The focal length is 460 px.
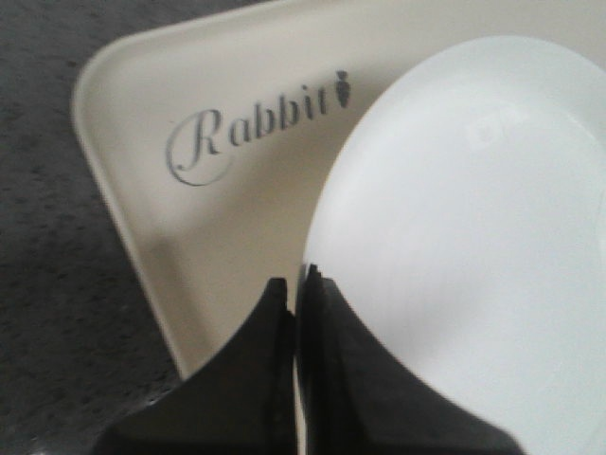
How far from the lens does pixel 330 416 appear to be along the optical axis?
0.072m

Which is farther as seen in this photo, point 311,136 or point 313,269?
point 311,136

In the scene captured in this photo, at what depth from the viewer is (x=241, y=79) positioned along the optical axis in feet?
0.715

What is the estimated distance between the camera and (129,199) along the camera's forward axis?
192 millimetres

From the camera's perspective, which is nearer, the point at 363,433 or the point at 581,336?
the point at 363,433

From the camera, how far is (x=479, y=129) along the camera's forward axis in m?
0.167

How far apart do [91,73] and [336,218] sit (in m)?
0.116

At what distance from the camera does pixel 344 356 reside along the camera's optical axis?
7.7 centimetres

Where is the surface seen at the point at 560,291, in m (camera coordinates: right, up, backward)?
(0.102, -0.034, -0.187)

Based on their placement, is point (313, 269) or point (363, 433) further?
point (313, 269)

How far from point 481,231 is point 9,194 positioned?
7.03 inches

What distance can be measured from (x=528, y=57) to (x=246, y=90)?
0.119m

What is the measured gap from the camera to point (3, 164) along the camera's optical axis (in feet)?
0.593

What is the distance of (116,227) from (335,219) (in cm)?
9.7

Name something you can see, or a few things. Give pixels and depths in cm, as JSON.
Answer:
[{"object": "tray", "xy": [246, 227], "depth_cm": 20.6}, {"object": "plate", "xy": [472, 246], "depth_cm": 16.9}]

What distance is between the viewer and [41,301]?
6.99 inches

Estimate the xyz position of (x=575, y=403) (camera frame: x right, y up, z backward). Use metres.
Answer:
(0.110, -0.080, -0.189)

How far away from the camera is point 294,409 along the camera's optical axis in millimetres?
79
